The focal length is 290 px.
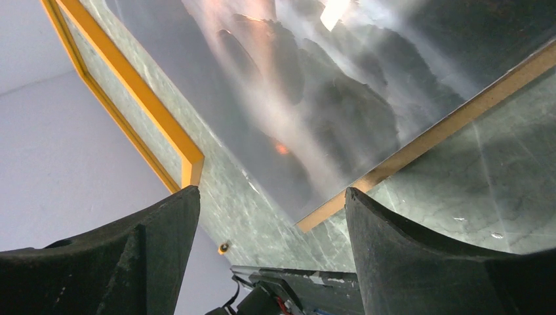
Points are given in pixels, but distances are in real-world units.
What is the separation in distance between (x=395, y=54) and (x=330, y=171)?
0.09 m

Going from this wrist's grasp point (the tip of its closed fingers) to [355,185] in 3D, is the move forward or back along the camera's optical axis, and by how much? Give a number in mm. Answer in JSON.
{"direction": "forward", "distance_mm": 20}

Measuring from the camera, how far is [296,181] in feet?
0.73

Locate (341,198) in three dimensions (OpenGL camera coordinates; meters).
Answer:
(0.039, -0.028, -0.188)

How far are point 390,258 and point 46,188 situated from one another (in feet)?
2.81

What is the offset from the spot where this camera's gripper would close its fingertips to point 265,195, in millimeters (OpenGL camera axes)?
(-13, -21, -141)

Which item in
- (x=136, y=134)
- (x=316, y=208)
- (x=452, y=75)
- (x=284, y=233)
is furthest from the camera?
(x=136, y=134)

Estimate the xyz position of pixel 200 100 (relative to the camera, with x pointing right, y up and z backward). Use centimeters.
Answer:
(-7.8, 5.3, -26.9)

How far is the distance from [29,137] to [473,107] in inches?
36.71

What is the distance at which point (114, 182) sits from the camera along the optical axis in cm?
74.0

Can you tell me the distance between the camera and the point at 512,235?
11.5 cm

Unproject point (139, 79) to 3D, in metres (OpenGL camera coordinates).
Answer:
(-0.194, 0.104, -0.381)

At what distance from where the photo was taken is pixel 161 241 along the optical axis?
0.333ft

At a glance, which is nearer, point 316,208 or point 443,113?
point 443,113

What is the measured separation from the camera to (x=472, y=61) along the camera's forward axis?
0.289 feet

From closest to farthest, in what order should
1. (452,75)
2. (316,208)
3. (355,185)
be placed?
(452,75)
(355,185)
(316,208)

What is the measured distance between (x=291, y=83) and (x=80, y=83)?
873 millimetres

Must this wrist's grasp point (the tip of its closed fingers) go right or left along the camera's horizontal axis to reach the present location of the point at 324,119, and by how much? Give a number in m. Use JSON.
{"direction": "right", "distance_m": 0.028}

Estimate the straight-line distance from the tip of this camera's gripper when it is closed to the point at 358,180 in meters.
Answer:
0.05

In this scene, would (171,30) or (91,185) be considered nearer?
(171,30)

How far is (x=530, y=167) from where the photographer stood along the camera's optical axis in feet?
0.31

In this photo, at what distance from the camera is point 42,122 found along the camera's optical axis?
729mm

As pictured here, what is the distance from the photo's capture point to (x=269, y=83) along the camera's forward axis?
0.567ft

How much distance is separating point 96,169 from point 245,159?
25.50 inches

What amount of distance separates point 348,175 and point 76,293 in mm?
138

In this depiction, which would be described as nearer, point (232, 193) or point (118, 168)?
point (232, 193)

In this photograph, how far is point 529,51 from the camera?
77 millimetres
